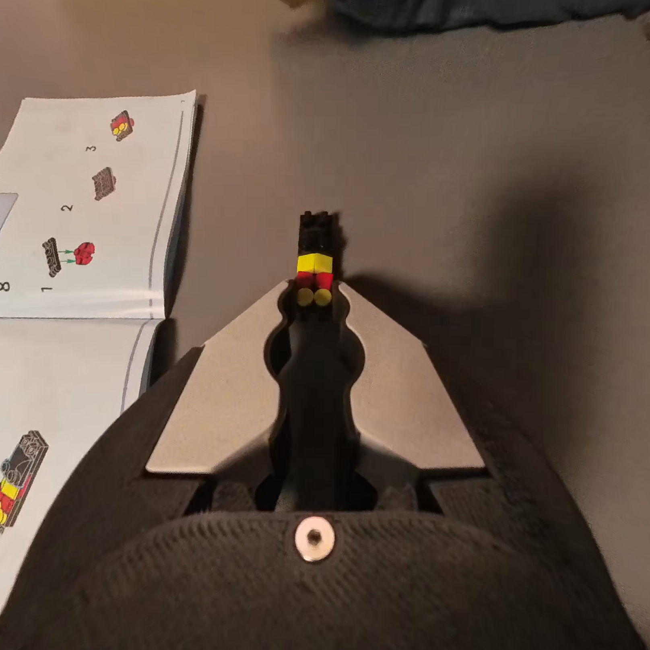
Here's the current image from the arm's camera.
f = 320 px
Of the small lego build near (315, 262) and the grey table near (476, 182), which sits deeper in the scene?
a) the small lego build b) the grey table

b)

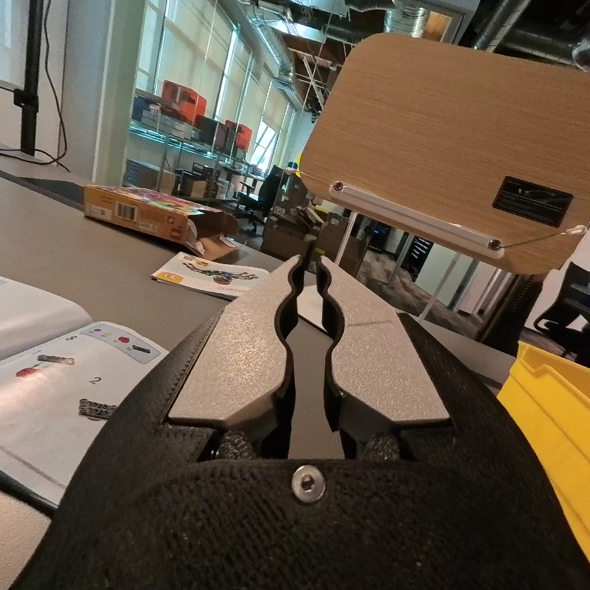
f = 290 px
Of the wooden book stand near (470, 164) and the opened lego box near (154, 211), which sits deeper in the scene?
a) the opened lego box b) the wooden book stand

a)

